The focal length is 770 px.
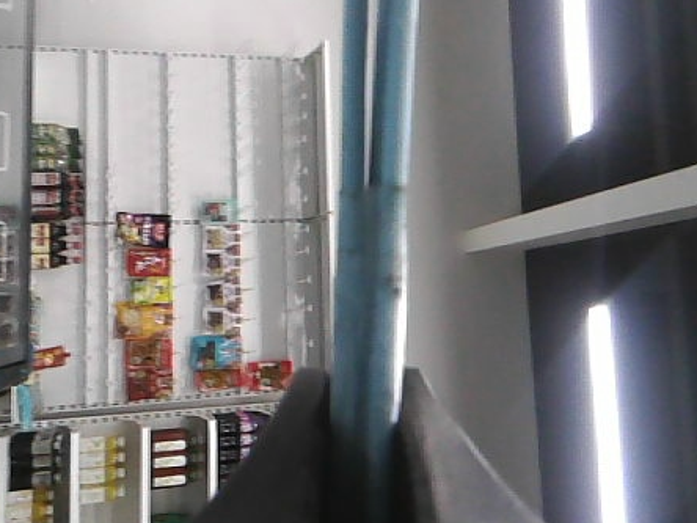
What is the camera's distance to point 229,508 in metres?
0.080

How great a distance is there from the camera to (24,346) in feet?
4.932

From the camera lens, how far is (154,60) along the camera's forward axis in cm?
410.3

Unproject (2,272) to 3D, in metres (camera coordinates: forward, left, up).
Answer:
(1.329, 0.583, -0.018)

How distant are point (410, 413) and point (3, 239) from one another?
4.544 ft

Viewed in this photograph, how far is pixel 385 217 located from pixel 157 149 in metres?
4.117

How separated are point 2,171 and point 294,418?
4.557 ft

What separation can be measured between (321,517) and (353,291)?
0.105ft

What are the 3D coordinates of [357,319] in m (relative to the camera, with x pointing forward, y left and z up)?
(0.110, -0.001, -0.008)

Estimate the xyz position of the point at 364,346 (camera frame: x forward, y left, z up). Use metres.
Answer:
(0.110, -0.002, -0.012)

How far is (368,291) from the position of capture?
11.0cm

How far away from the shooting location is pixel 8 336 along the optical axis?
53.58 inches

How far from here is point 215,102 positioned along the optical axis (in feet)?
13.645

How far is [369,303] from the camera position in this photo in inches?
4.33

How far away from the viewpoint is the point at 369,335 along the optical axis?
109mm

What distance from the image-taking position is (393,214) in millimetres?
112

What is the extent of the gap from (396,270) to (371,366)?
0.55 inches

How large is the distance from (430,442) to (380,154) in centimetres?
4.2
